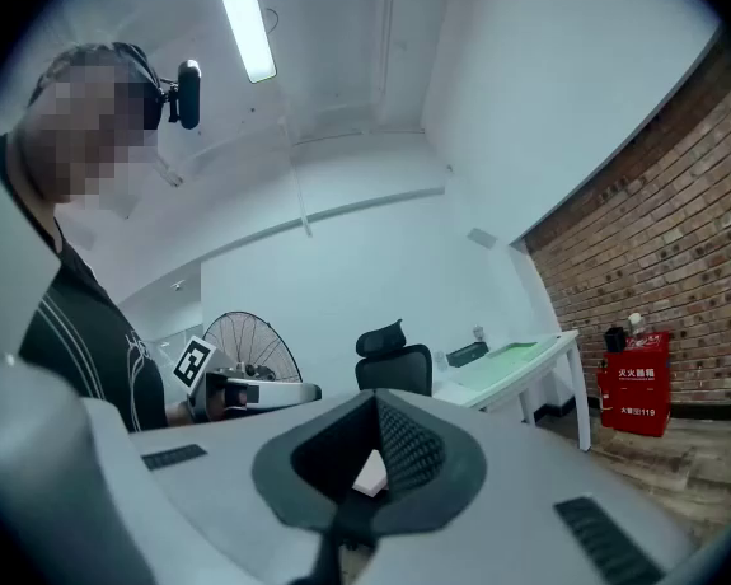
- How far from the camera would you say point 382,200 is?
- 149.8 cm
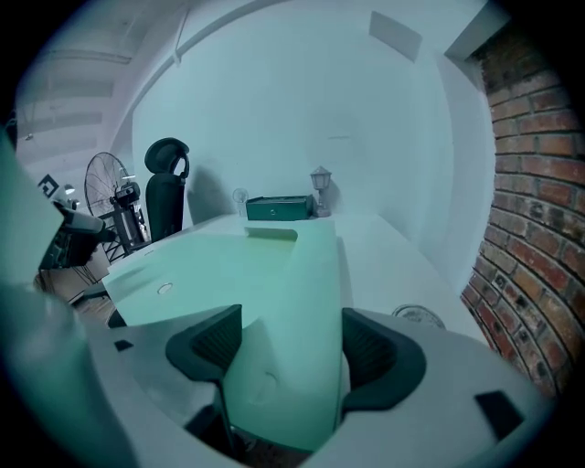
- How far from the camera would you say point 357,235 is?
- 33.8 cm
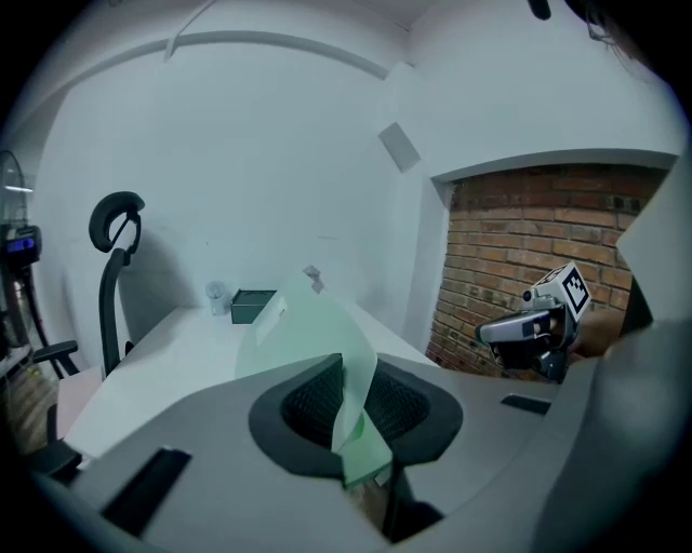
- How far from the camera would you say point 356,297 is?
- 79.6 cm
